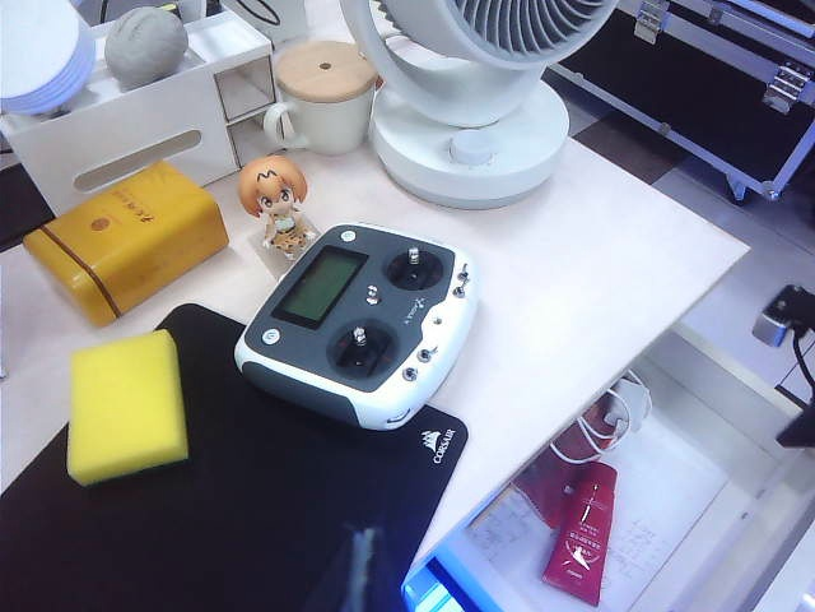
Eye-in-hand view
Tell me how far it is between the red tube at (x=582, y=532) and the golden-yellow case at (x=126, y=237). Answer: Approx. 0.475 meters.
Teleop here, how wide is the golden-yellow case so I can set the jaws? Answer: Approx. 0.094 meters.
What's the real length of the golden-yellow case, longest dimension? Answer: Approx. 0.132 meters.
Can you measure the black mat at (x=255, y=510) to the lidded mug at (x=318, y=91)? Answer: Approx. 0.393 meters.
